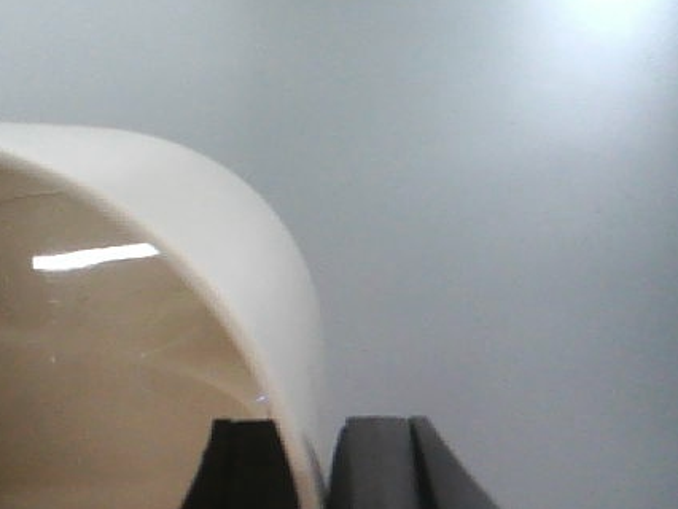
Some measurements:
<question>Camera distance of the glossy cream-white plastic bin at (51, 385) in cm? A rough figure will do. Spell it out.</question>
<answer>Seventeen centimetres.</answer>
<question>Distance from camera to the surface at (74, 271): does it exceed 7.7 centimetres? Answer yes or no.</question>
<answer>Yes.</answer>
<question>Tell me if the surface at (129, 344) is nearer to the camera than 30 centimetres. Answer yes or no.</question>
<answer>Yes.</answer>
